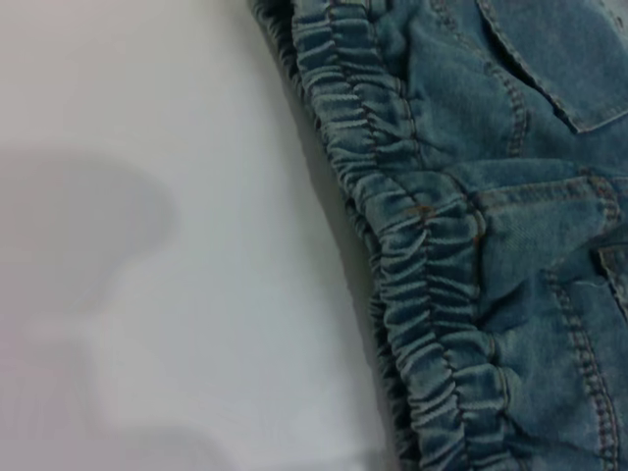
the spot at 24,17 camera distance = 25.5 centimetres
